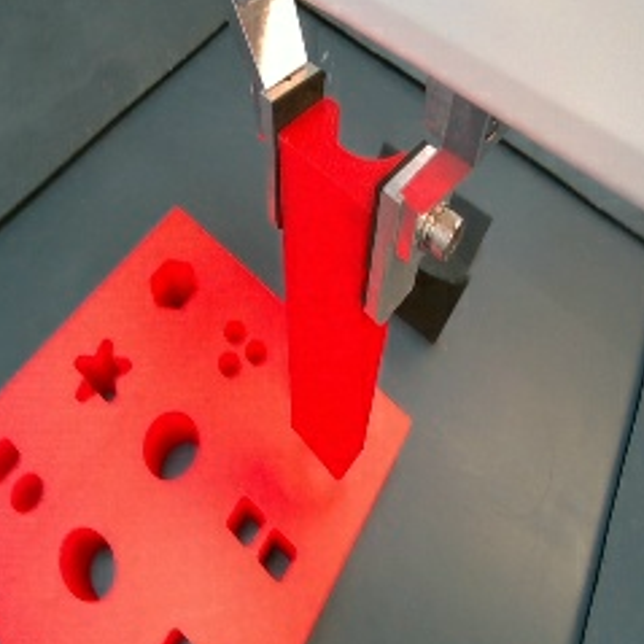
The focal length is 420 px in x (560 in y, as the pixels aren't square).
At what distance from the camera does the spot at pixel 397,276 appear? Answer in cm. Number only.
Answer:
12.4
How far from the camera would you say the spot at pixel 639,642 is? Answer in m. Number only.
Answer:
0.283
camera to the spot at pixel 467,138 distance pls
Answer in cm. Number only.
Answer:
9.2
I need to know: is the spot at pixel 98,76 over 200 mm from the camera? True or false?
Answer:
true
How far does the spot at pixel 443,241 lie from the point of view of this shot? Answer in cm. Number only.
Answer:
10.3
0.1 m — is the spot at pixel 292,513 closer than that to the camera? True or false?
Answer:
false
